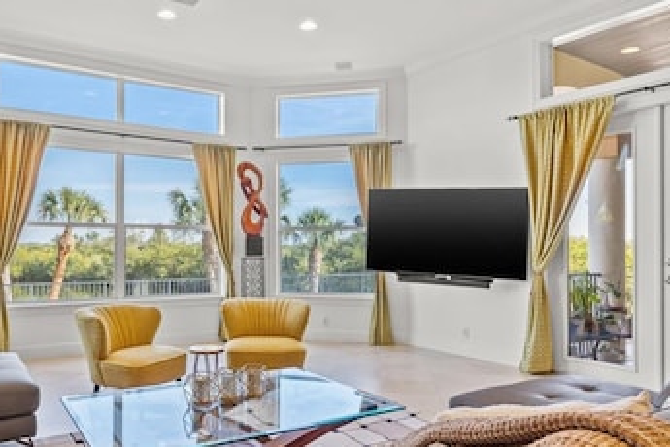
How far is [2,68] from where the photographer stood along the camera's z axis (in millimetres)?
4953

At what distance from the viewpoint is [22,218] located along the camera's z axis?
4852 millimetres

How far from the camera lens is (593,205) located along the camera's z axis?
5.03 m

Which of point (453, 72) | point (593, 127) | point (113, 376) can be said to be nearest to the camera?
point (113, 376)

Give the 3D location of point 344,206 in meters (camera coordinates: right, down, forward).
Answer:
(0.07, -0.19, 6.66)

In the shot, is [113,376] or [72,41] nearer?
[113,376]

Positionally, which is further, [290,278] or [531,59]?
[290,278]

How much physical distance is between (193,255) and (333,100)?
255cm

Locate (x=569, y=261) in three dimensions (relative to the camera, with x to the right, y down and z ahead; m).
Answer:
(2.01, 0.35, 5.15)

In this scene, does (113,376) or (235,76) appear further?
(235,76)

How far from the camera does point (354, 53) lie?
236 inches

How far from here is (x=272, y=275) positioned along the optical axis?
6614 mm

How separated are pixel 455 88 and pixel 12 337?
523 cm

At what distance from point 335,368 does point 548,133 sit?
2.82 metres

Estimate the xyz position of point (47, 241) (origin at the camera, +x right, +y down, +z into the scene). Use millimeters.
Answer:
(-3037, 192, 5249)

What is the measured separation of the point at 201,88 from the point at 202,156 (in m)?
0.84

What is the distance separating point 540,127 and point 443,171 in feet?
3.77

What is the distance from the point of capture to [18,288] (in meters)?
5.01

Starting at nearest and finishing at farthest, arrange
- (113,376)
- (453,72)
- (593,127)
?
(113,376) → (593,127) → (453,72)

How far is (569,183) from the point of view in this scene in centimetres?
501

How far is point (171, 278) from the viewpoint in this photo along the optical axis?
6.10 metres

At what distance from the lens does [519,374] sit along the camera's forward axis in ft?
16.7

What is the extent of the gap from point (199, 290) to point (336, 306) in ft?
5.49
